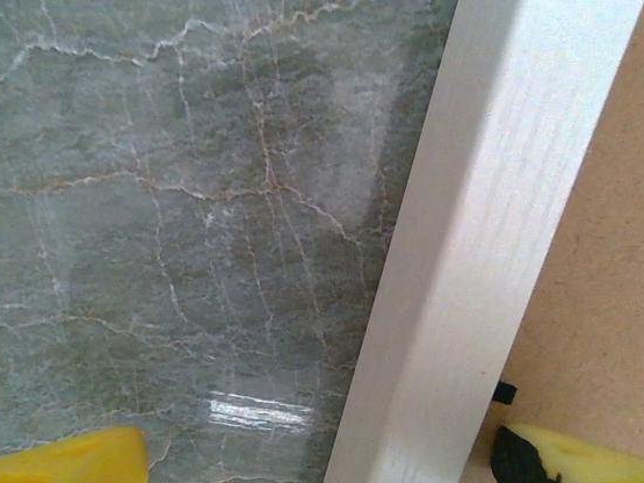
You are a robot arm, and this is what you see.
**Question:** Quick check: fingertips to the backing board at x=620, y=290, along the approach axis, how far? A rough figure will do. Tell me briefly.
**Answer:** Something like 1 in.

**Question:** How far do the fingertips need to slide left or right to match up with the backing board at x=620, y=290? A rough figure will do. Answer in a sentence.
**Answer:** It's 3 in right.

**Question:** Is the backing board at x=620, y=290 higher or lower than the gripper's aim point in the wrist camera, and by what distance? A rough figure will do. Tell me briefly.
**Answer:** 1 in up in the wrist view.

